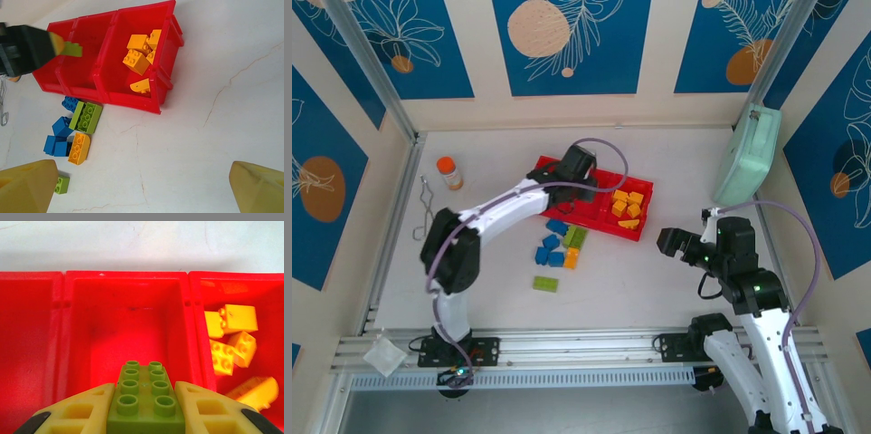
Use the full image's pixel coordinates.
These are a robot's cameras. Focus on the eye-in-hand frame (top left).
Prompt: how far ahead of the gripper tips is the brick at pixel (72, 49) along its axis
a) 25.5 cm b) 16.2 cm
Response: a)

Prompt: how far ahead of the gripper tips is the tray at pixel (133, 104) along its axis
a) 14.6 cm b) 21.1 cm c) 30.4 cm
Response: b)

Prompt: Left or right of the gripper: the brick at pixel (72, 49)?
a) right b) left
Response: b)

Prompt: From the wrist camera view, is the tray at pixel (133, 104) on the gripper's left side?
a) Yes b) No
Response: a)

